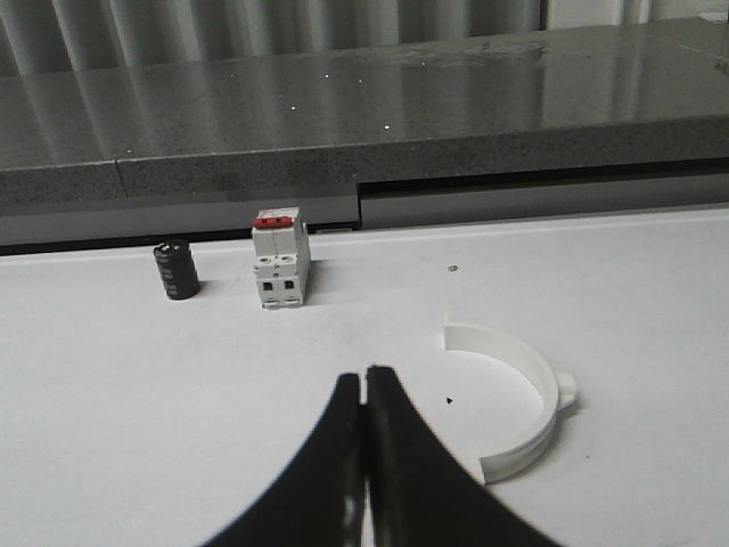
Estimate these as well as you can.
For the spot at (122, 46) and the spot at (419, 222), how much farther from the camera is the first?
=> 421 millimeters
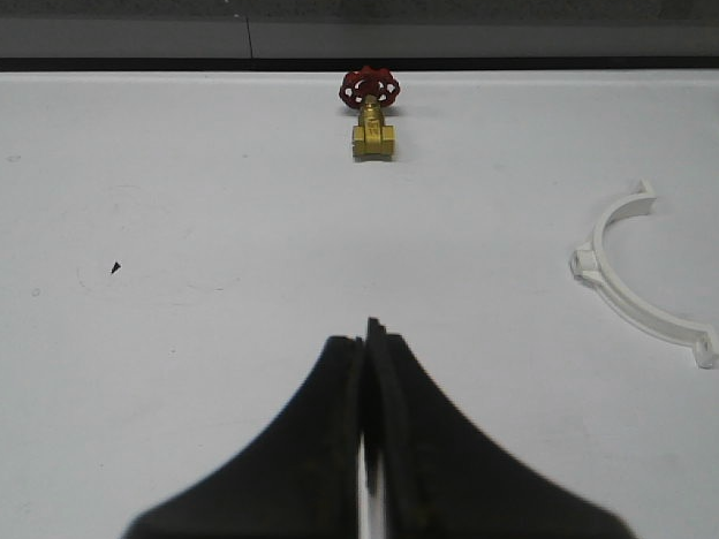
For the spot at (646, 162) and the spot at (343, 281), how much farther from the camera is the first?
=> 74 millimeters
